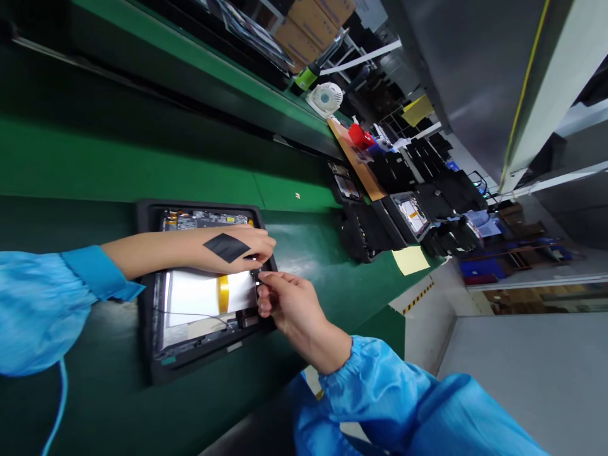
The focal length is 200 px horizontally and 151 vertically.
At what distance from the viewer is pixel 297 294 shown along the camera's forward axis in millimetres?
253

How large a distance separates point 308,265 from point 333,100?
93.1cm

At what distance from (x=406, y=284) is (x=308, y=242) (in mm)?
455

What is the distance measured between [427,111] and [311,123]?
2.071 ft

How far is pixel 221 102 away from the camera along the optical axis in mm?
1069

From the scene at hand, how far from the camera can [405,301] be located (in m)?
2.175

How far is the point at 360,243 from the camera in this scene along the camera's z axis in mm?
484

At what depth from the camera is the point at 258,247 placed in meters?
0.255

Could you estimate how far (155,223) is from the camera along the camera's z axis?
256mm

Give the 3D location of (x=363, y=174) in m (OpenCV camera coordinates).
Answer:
(0.250, -0.294, 0.788)

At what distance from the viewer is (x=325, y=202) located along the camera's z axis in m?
0.548

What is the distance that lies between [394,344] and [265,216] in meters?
1.133

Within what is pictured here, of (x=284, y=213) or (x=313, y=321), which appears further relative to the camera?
(x=284, y=213)

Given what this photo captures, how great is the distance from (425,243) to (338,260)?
662 mm

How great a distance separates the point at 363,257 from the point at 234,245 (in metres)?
0.354

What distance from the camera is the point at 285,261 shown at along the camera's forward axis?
1.233 ft

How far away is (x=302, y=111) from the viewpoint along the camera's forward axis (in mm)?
808

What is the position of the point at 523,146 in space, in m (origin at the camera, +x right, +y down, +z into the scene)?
(0.443, -0.218, 0.336)

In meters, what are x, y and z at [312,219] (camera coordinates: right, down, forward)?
(0.022, -0.026, 0.477)
